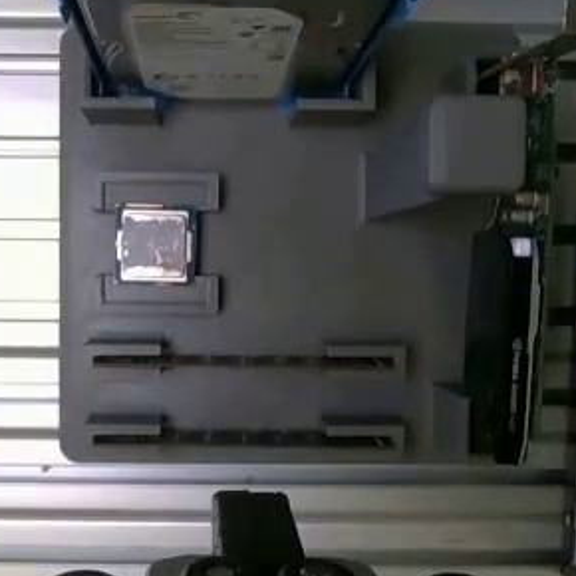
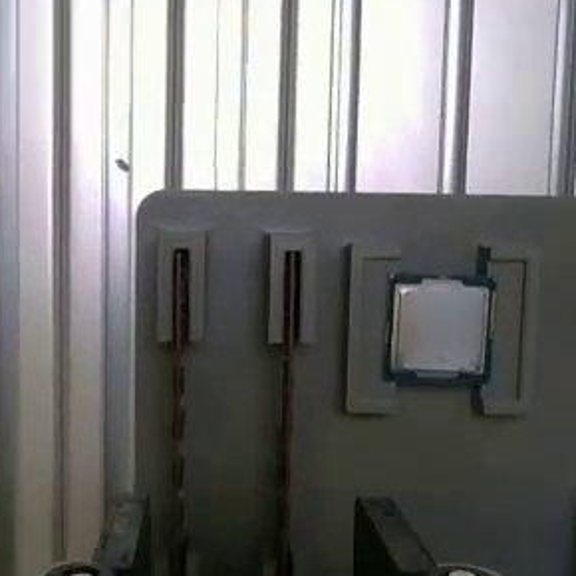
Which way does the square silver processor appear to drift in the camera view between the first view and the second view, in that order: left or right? right
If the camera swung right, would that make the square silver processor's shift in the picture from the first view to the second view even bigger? no
